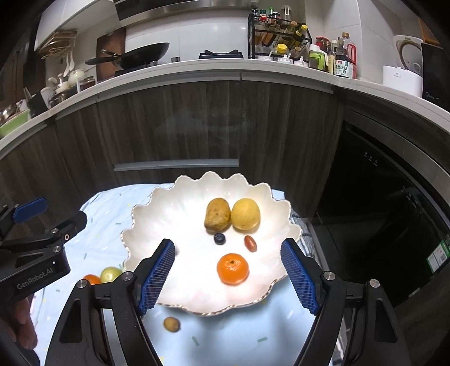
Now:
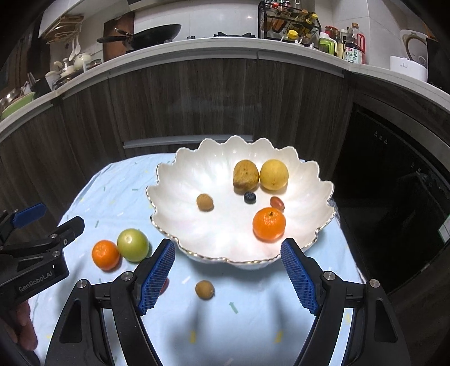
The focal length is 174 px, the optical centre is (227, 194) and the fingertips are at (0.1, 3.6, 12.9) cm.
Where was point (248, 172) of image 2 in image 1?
[218, 213]
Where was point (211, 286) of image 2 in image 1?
[176, 322]
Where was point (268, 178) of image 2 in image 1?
[237, 220]
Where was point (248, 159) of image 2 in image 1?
[221, 197]
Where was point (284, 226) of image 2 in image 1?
[246, 272]
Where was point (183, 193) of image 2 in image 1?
[157, 233]
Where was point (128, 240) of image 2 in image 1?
[108, 277]
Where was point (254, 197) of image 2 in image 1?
[224, 238]
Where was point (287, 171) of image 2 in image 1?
[257, 211]
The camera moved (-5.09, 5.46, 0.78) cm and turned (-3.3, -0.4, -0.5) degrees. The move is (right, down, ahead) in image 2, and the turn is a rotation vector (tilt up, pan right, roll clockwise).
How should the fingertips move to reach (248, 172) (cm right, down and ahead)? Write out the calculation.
In image 1: (218, 213)
Lens distortion: small
Corrected for the turn = (218, 213) rotated by (3.3, 0.4, 0.5) degrees = (219, 203)
Parallax in y = 203 − 172 = 31 px
Pixels from centre = 203 − 194 = 9 px
Depth = (focal length × move down − pixels from centre × move ahead) ÷ parallax = (174 × 5.46 − 9 × 0.78) ÷ 31 = (950.04 − 7.02) ÷ 31 = 943.02 ÷ 31 = 30.4 cm
Right of the camera = (x − centre x) × depth ÷ focal length = (248 − 227) × 30.4 ÷ 174 = 3.7 cm
Down from the camera = (y − centre y) × depth ÷ focal length = (172 − 194) × 30.4 ÷ 174 = -3.8 cm
Offset = (right, down, depth) − fingertips = (3.7, -3.8, 30.4) − (0.1, 3.6, 12.9) = (3.6, -7.4, 17.5) cm
Between the fingers? no
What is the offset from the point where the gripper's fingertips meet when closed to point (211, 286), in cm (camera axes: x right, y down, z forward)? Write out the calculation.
In image 1: (176, 322)
Lens distortion: too large to triangulate
Depth by eye ≈ 18.1 cm
Right of the camera ≈ -1.9 cm
Down from the camera ≈ 10.7 cm
Offset = (right, down, depth) − fingertips = (-1.9, 10.7, 18.1) − (0.1, 3.6, 12.9) = (-2.0, 7.1, 5.2) cm
Between the fingers? no
